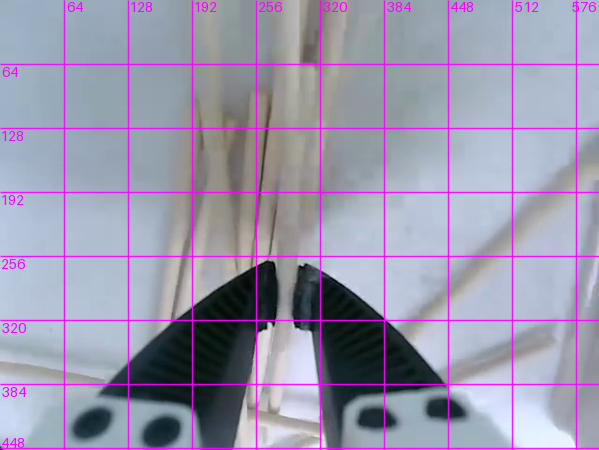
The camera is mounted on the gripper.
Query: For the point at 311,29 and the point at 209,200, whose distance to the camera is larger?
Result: the point at 209,200
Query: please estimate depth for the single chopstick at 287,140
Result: Somewhere near 0.127 m.
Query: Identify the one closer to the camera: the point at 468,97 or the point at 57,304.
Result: It looks like the point at 468,97 is nearer.
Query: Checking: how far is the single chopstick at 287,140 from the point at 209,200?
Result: Around 0.035 m, point to point.
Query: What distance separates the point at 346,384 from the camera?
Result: Somewhere near 0.087 m.
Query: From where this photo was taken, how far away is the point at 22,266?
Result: I'd estimate 0.159 m.
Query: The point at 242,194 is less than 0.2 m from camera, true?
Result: yes
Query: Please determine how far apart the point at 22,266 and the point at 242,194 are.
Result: ~0.090 m
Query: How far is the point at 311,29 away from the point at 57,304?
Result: 0.139 m or so.
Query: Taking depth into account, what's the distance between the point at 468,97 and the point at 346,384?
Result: They're about 0.087 m apart.
